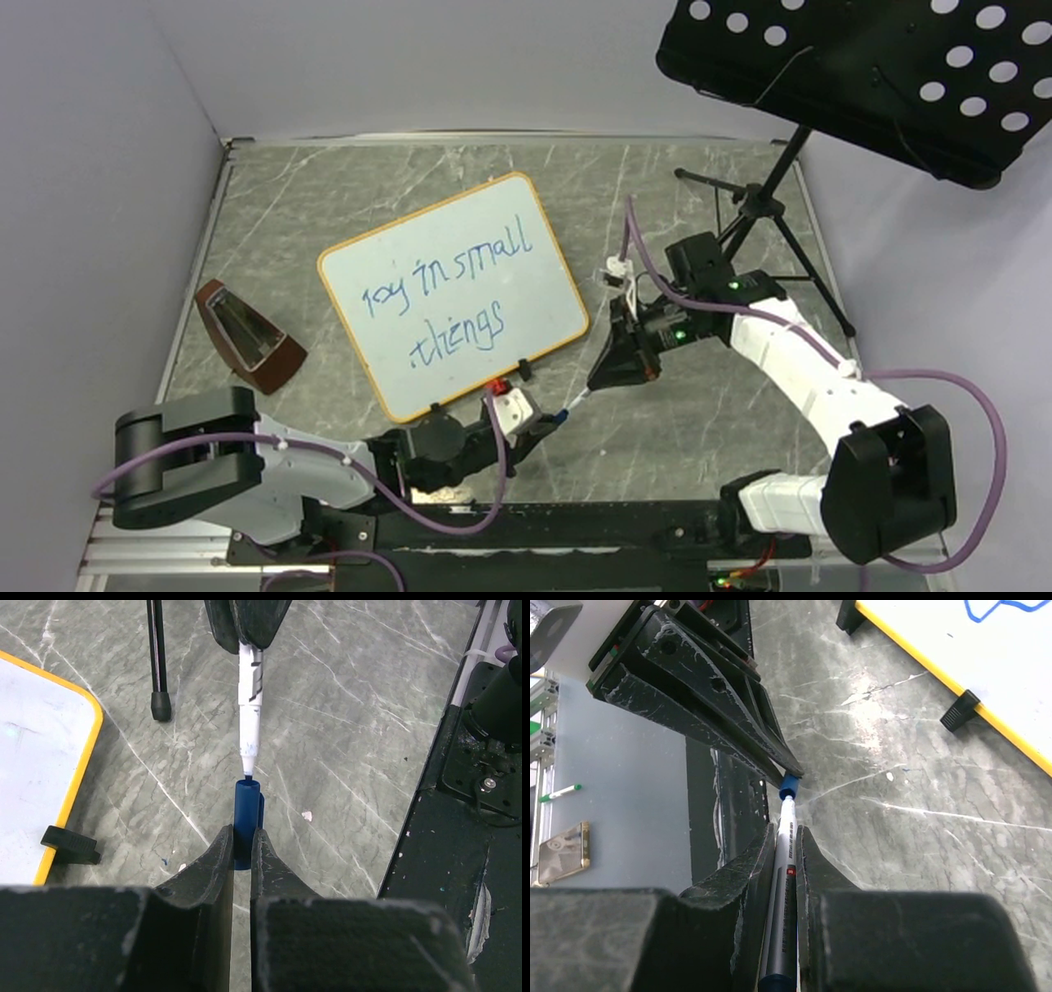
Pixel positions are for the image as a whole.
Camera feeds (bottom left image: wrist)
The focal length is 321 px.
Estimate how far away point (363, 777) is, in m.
0.285
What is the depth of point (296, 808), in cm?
26.6
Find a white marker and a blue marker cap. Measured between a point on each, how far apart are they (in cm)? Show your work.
White marker: at (248, 690), depth ≈ 12.7 cm
Blue marker cap: at (247, 804), depth ≈ 13.9 cm
Difference in the image plane ≈ 4.6 cm
Depth difference = 13.9 − 12.7 = 1.2 cm
Distance = √(difference in the image plane² + depth difference²) = √(4.6² + 1.2²) = 4.8 cm
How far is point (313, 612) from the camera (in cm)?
41.8
